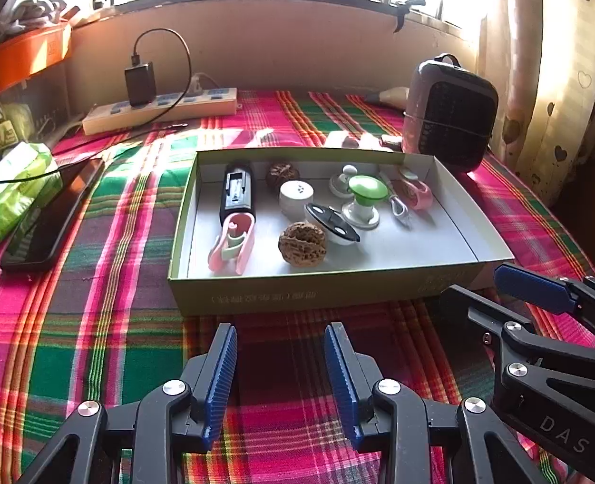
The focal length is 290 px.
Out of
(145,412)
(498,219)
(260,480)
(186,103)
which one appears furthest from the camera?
(186,103)

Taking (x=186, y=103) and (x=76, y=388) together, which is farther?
(x=186, y=103)

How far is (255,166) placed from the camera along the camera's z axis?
0.259 metres

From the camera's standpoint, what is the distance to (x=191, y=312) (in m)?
0.160

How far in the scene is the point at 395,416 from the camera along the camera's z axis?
0.065 m

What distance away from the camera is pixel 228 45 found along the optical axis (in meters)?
0.462

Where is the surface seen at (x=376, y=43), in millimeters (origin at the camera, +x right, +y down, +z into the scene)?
(170, -416, 495)

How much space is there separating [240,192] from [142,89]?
306 millimetres

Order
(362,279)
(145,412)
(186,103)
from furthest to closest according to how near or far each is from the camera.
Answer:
(186,103), (362,279), (145,412)

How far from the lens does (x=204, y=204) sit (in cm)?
23.9

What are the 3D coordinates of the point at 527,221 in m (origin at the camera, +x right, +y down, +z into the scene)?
(0.295, -0.031, 0.290)

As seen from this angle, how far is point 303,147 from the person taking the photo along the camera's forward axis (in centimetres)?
25.6

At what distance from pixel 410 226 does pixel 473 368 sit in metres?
0.132

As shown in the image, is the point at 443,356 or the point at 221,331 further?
the point at 443,356

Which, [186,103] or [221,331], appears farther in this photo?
[186,103]

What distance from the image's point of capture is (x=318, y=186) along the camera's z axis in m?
0.270

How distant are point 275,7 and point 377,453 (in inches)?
25.19

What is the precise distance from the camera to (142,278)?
0.597 feet

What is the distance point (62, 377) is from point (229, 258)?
139mm

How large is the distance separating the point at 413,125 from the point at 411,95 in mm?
36

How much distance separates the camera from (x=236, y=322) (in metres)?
0.166

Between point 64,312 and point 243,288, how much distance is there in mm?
135

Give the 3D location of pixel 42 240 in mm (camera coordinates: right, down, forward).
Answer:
(-230, -5, 191)
